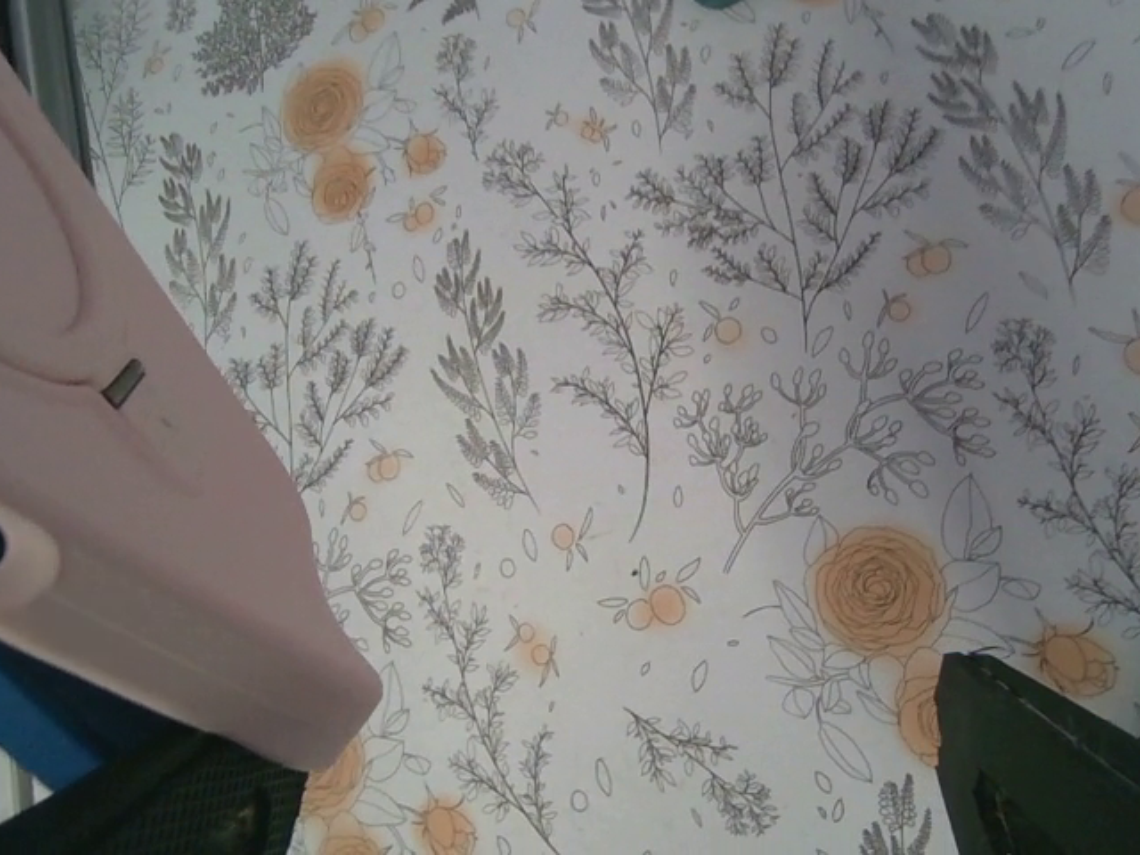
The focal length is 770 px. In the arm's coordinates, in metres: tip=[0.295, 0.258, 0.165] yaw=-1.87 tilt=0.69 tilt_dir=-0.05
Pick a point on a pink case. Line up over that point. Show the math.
Pink case: at (152, 588)
Spot straight below the gripper: (735, 648)
Error right in the picture ≈ -0.033 m
Error up in the picture ≈ 0.014 m
Picture right, in the arm's axes = (cos(yaw), sin(yaw)) = (cos(-1.87), sin(-1.87)) = (-0.295, -0.956)
Picture up, in the arm's axes = (-sin(yaw), cos(yaw)) = (0.956, -0.295)
Move = error right × picture right + error up × picture up = -0.033 × (-0.295, -0.956) + 0.014 × (0.956, -0.295) = (0.023, 0.027) m
Target = tip + move = (0.295, 0.258) + (0.023, 0.027) = (0.318, 0.285) m
Length of the move = √(0.023² + 0.027²) = 0.035 m
Lined up to begin with (within 0.02 m)? 0.035 ≥ 0.02, so no
